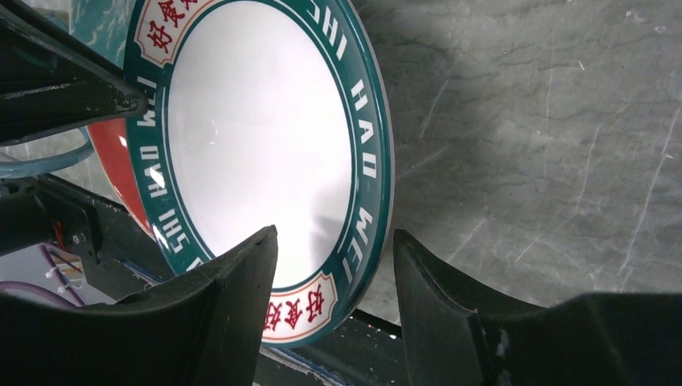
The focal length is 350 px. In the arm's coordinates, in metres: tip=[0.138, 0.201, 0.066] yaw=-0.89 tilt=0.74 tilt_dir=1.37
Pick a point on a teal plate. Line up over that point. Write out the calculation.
Teal plate: at (261, 141)
Where the gripper would land: (339, 231)
Offset right in the image ≈ -0.058 m
Offset up in the image ≈ 0.032 m
Image right, in the arm's axes = (cos(yaw), sin(yaw)) = (cos(-0.89), sin(-0.89)) = (0.629, -0.777)
Image up, in the arm's axes = (-sin(yaw), cos(yaw)) = (0.777, 0.629)
Move = offset right × image right + offset up × image up = -0.058 × (0.629, -0.777) + 0.032 × (0.777, 0.629) = (-0.012, 0.065) m
New position = tip + move = (0.138, 0.201) + (-0.012, 0.065) = (0.126, 0.266) m
Length of the move = √((-0.012)² + 0.065²) = 0.066 m
Lined up before the move (within 0.02 m)? 0.066 ≥ 0.02, so no
